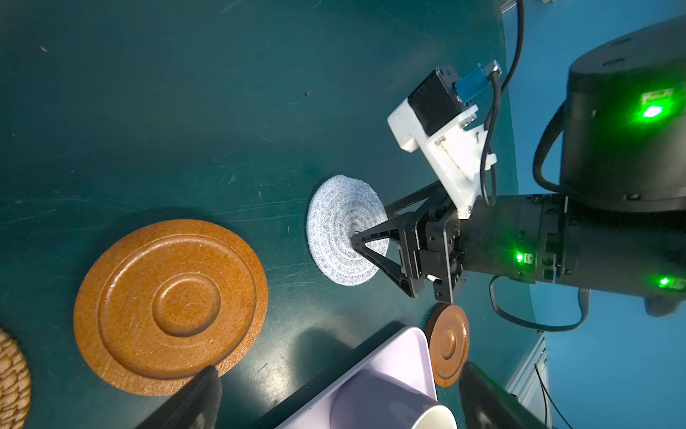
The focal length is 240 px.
The forward offset of the wooden coaster at (170,310) from the gripper's fingertips along the tool axis is 6.2 centimetres.
The arm's lateral step to align the jaws with the wooden coaster at (170,310) is 11.1 centimetres left.
